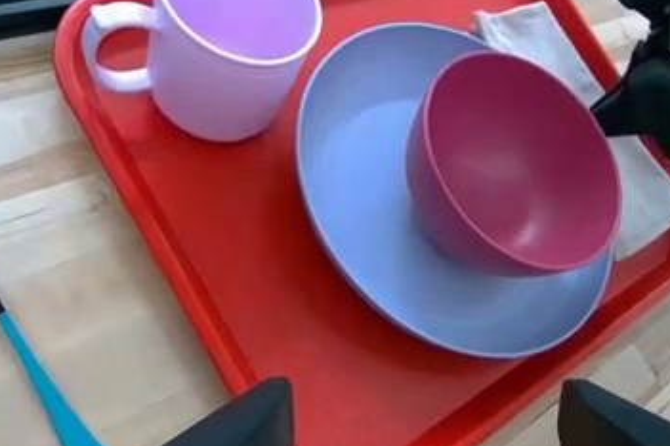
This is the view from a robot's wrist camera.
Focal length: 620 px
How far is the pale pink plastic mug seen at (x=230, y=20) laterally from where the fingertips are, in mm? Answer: For the pale pink plastic mug seen at (x=230, y=20): 102 millimetres left.
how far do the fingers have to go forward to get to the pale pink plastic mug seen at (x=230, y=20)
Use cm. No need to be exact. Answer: Roughly 31 centimetres ahead of the tips.
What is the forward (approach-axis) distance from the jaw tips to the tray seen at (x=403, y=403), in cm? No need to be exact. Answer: Close to 25 centimetres.
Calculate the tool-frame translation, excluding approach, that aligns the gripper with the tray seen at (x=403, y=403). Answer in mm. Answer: To center the tray seen at (x=403, y=403) on the tool axis, the gripper moves 4 millimetres right and 137 millimetres down.
